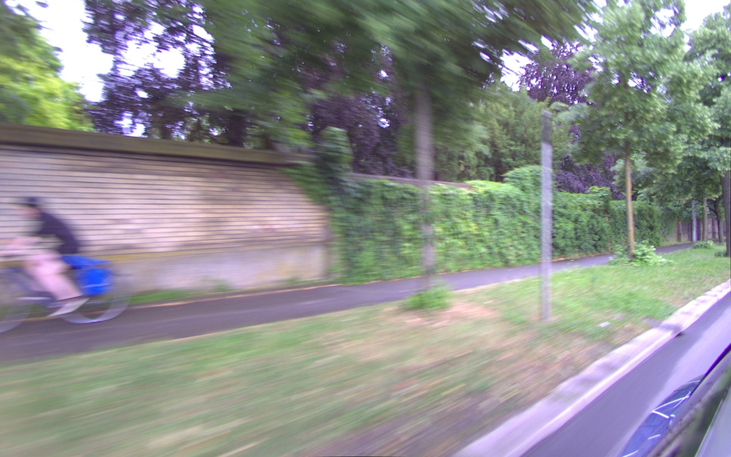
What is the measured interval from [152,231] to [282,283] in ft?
8.51

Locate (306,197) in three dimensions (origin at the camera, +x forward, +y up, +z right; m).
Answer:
(8.21, 0.56, -1.18)

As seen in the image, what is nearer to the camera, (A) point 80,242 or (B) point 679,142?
(A) point 80,242

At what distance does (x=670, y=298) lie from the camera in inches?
272

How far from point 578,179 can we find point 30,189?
4457 centimetres

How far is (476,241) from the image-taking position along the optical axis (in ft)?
38.9

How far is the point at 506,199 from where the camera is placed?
42.8ft

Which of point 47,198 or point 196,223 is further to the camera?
point 196,223

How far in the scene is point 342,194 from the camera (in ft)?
28.0

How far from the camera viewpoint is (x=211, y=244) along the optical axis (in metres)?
6.93

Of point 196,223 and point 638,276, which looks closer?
point 196,223

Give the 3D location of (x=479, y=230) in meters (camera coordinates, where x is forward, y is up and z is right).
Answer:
(11.94, -0.21, 3.74)

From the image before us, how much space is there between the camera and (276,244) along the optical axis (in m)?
7.73

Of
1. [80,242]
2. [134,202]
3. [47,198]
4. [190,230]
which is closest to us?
[80,242]

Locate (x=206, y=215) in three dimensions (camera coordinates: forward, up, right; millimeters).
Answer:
(6894, 154, -2815)

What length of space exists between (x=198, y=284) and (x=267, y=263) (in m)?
1.35

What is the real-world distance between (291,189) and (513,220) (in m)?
8.76

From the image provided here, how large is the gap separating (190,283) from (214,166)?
2.08 meters

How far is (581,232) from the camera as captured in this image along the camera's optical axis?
16199 millimetres

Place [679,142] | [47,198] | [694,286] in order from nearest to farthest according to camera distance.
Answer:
[47,198] → [694,286] → [679,142]

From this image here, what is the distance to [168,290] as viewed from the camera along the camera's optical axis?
6.26 metres

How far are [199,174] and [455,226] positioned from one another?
726cm

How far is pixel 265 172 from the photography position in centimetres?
759
